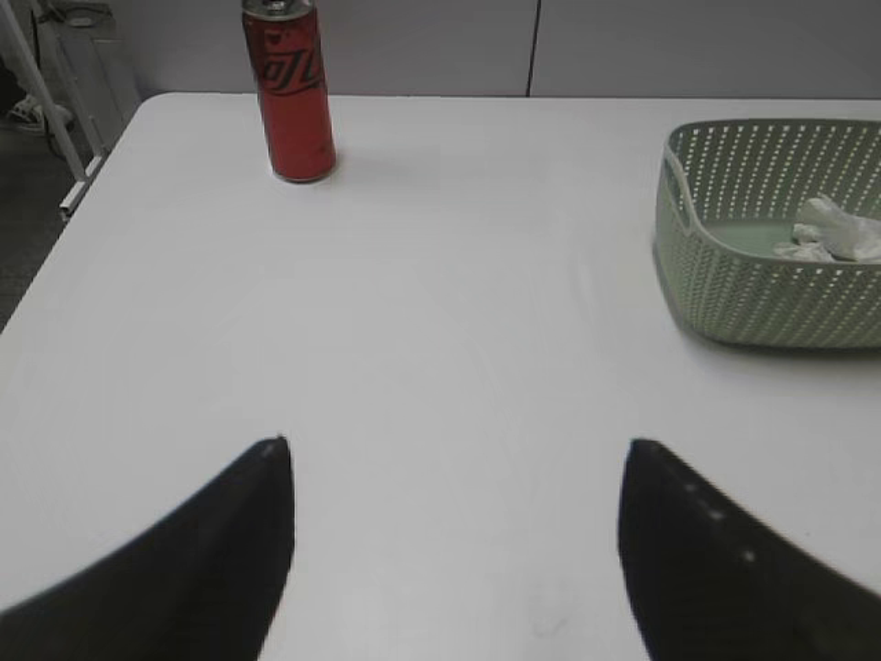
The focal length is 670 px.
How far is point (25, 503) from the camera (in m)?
0.365
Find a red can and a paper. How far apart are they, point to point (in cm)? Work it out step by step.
Red can: pixel (291, 90), depth ≈ 51.2 cm
Paper: pixel (833, 232), depth ≈ 49.8 cm
Difference across the image ≈ 41.5 cm
Depth difference = 51.2 − 49.8 = 1.4 cm
Straight-line distance = √(difference across the image² + depth difference²) = √(41.5² + 1.4²) = 41.5 cm
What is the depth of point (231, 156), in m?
0.594
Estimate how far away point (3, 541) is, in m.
0.350
